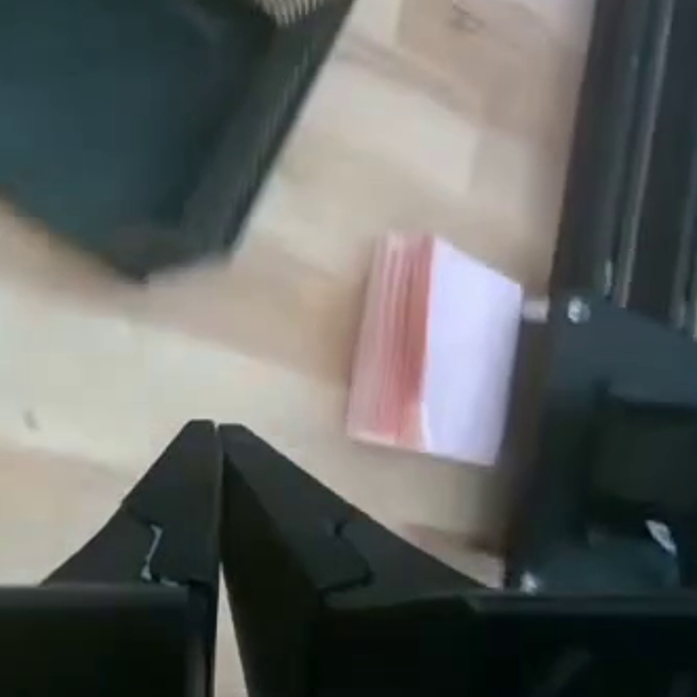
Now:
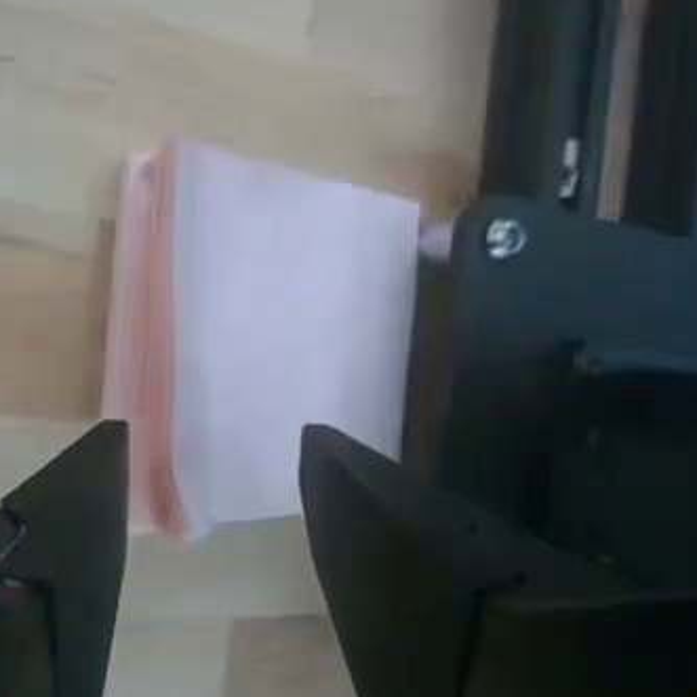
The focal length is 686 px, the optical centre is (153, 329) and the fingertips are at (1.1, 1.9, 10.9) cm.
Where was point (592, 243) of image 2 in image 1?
[621, 323]
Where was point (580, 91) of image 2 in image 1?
[613, 233]
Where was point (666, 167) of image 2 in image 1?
[656, 284]
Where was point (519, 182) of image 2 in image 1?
[582, 282]
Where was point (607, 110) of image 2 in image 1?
[627, 247]
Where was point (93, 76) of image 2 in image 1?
[367, 190]
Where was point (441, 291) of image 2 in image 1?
[543, 338]
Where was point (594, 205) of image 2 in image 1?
[620, 301]
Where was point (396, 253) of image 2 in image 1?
[514, 313]
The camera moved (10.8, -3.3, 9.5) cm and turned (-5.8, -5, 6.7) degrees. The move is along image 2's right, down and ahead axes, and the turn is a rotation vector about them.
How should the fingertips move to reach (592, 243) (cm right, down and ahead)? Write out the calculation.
In image 1: (621, 323)
Lens distortion: small
With the camera's turn undone = (621, 323) rotated by (5.8, 5, -6.7) degrees = (712, 188)
Shift in x = 712 - 592 = 120 px
Pixels from centre = 712 - 153 = 559 px
Depth = (focal length × move right - pixels from centre × move ahead) / shift = (686 × 10.8 - 559 × 9.5) / 120 = (7408.8 - 5310.5) / 120 = 2098.3 / 120 = 17.5 cm
Right of the camera = (x - centre x) × depth / focal length = (592 - 153) × 17.5 / 686 = 11.2 cm
Down from the camera = (y - centre y) × depth / focal length = (243 - 329) × 17.5 / 686 = -2.2 cm
Offset = (right, down, depth) - fingertips = (11.2, -2.2, 17.5) - (1.1, 1.9, 10.9) = (10.1, -4.1, 6.6) cm
Would the fingertips close on that exact spot? no
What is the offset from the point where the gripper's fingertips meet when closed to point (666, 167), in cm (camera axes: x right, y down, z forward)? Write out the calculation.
In image 1: (656, 284)
Lens distortion: too large to triangulate
Estimated depth ≈ 19.2 cm
Right of the camera ≈ 14.6 cm
Down from the camera ≈ -4.6 cm
Offset = (right, down, depth) - fingertips = (14.6, -4.6, 19.2) - (1.1, 1.9, 10.9) = (13.5, -6.5, 8.3) cm
Would the fingertips close on that exact spot? no
